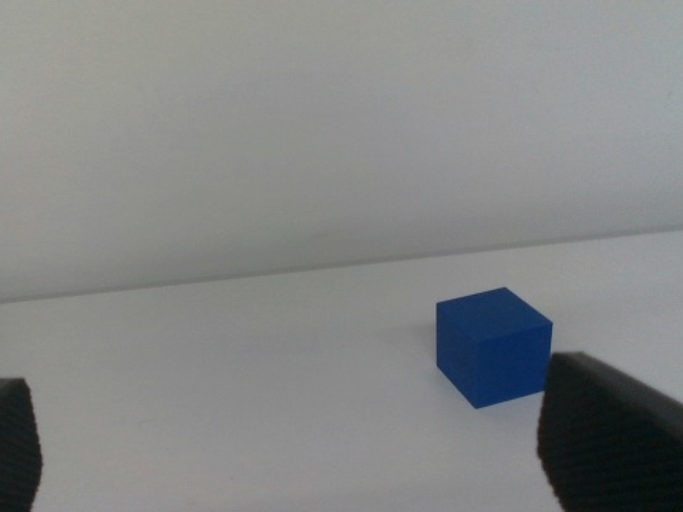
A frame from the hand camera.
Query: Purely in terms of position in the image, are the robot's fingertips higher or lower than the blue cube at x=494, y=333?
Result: lower
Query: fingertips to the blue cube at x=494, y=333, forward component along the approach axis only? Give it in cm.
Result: 24.2 cm
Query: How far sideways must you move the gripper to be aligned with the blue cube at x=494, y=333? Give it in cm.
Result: 13.6 cm to the right
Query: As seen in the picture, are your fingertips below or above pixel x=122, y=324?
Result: below
